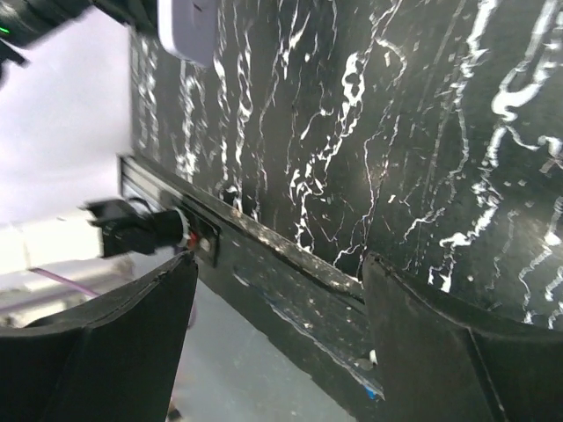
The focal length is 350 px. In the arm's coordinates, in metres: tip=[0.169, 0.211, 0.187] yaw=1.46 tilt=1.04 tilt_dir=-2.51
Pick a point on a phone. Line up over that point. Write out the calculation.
Phone: at (186, 21)
Spot straight below the gripper: (451, 214)
Gap right in the image ≈ -0.178 m
Gap up in the image ≈ 0.154 m
Image right, in the arm's axes = (cos(yaw), sin(yaw)) = (cos(1.46), sin(1.46)) = (0.111, 0.994)
Image up, in the arm's axes = (-sin(yaw), cos(yaw)) = (-0.994, 0.111)
Move = gap right × image right + gap up × image up = -0.178 × (0.111, 0.994) + 0.154 × (-0.994, 0.111) = (-0.173, -0.160) m
New position = tip + move = (0.169, 0.211) + (-0.173, -0.160) = (-0.004, 0.051) m
Length of the move = √((-0.173)² + (-0.160)²) = 0.236 m
Already lined up (within 0.02 m)? 0.236 ≥ 0.02, so no
